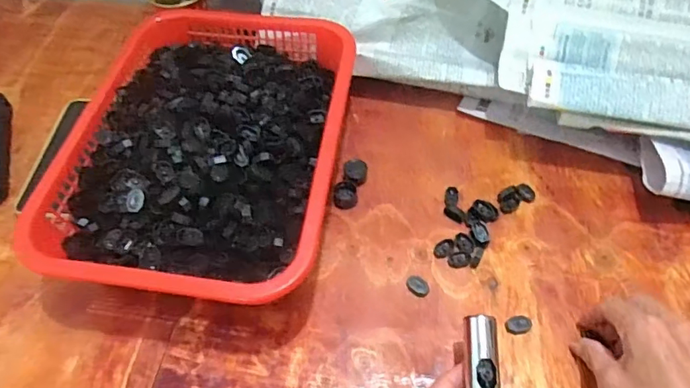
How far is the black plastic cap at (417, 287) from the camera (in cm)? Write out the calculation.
Opposite edges: (407, 278), (428, 293)
Physical span: about 2.4 cm
Span in pixels = sqrt((428 - 407)^2 + (293 - 278)^2) = 26 px
Focal length: about 500 px
Depth = focal length * physical span / span in pixels = 500 * 2.4 / 26 = 46.2 cm
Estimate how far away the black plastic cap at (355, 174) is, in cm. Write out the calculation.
Opposite edges: (357, 158), (357, 185)
Physical span: about 2.9 cm
Span in pixels = 185 - 158 = 27 px
Depth = focal length * physical span / span in pixels = 500 * 2.9 / 27 = 53.7 cm
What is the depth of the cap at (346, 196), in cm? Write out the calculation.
Opposite edges: (345, 180), (345, 209)
Physical span: about 3.1 cm
Span in pixels = 209 - 180 = 29 px
Depth = focal length * physical span / span in pixels = 500 * 3.1 / 29 = 53.4 cm
